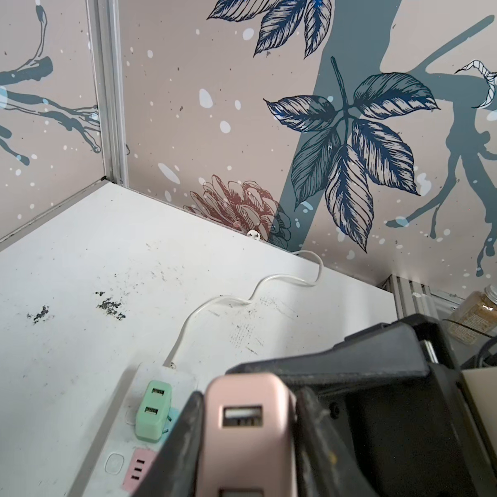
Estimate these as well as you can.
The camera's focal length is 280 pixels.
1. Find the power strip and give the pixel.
column 112, row 434
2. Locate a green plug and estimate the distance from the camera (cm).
column 153, row 411, 28.0 centimeters
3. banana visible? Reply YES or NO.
NO
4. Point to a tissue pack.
I can't spot any tissue pack.
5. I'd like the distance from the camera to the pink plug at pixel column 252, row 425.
The depth is 7.9 centimeters.
